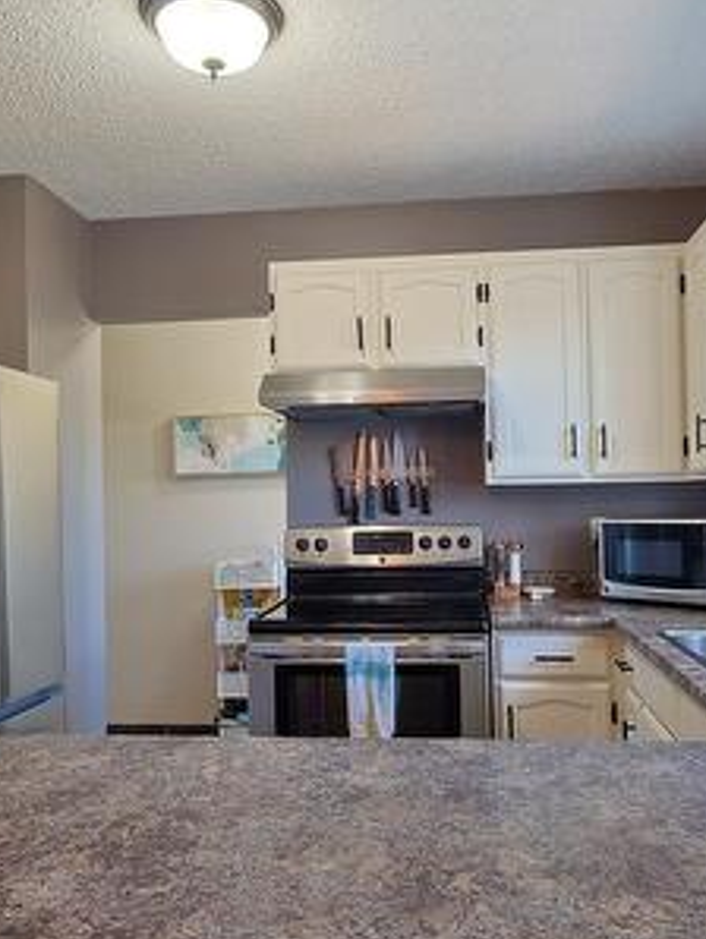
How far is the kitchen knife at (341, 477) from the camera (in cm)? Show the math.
Opposite edges: (338, 444), (344, 518)
True size parallel to the image plane ≈ 29.6 cm
Size in the image = √((344 − 338)² + (518 − 444)²) = 74 px
Focal length ≈ 810 px
Depth = focal length × true size ÷ size in the image = 810 × 29.6 ÷ 74 = 324.0 cm
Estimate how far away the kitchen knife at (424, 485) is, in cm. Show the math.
Opposite edges: (422, 446), (424, 517)
True size parallel to the image plane ≈ 27.7 cm
Size in the image = √((424 − 422)² + (517 − 446)²) = 71 px
Depth = focal length × true size ÷ size in the image = 810 × 27.7 ÷ 71 = 316.0 cm
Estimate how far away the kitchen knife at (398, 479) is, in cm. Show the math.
Opposite edges: (394, 431), (399, 517)
True size parallel to the image plane ≈ 33.5 cm
Size in the image = √((399 − 394)² + (517 − 431)²) = 86 px
Depth = focal length × true size ÷ size in the image = 810 × 33.5 ÷ 86 = 315.5 cm
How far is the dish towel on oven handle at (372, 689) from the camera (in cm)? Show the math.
Opposite edges: (369, 640), (371, 738)
True size parallel to the image plane ≈ 29.0 cm
Size in the image = √((371 − 369)² + (738 − 640)²) = 98 px
Depth = focal length × true size ÷ size in the image = 810 × 29.0 ÷ 98 = 239.7 cm
